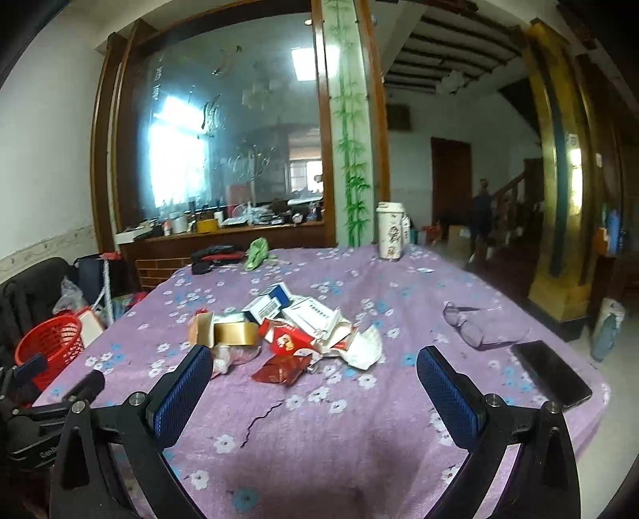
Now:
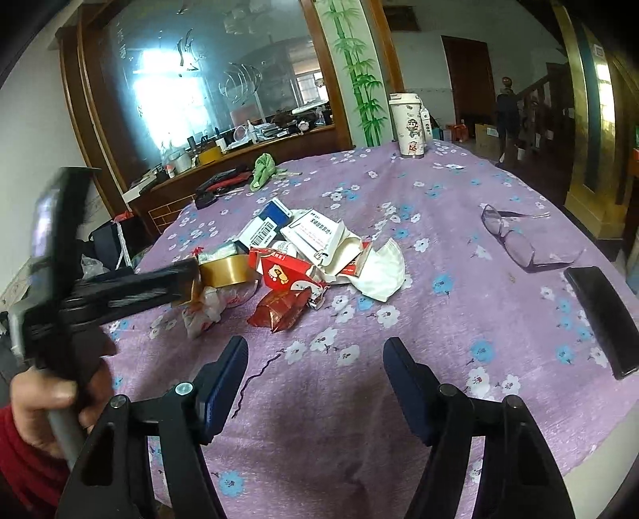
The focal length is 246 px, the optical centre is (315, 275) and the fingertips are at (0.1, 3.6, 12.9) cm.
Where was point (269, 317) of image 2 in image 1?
[277, 373]
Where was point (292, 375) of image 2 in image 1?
[293, 418]
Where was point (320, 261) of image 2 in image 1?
[320, 336]
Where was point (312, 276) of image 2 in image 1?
[315, 346]
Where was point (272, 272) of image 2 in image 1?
[281, 340]
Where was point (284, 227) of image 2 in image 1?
[286, 307]
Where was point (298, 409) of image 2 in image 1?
[299, 442]
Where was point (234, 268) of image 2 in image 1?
[245, 332]
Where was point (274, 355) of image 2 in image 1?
[276, 403]
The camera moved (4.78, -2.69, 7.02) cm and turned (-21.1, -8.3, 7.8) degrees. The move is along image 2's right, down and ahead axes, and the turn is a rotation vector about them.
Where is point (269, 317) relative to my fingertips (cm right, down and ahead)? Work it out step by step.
Same point in image 1: (277, 373)
Lens distortion: small
With the camera's turn undone = (277, 373) rotated by (21.1, 8.3, -7.8) degrees = (321, 279)
Disparity in x = 321 - 269 = 52 px
Pixels from centre = 321 - 315 = 6 px
Depth = (focal length * move right - pixels from centre * move ahead) / disparity = (246 * 4.78 - 6 * 7.02) / 52 = (1175.88 - 42.12) / 52 = 1133.76 / 52 = 21.8 cm
Right of the camera = (x - centre x) * depth / focal length = (269 - 315) * 21.8 / 246 = -4.1 cm
Down from the camera = (y - centre y) * depth / focal length = (317 - 275) * 21.8 / 246 = 3.7 cm
Offset = (right, down, depth) - fingertips = (-4.1, 3.7, 21.8) - (0.1, 3.6, 12.9) = (-4.2, 0.1, 8.9) cm
Between the fingers? no
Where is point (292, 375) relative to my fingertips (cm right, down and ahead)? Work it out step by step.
Same point in image 1: (293, 418)
Lens distortion: too large to triangulate
Estimated depth ~ 20.0 cm
Right of the camera ~ -1.9 cm
Down from the camera ~ 8.7 cm
Offset = (right, down, depth) - fingertips = (-1.9, 8.7, 20.0) - (0.1, 3.6, 12.9) = (-2.0, 5.1, 7.1) cm
Between the fingers? no
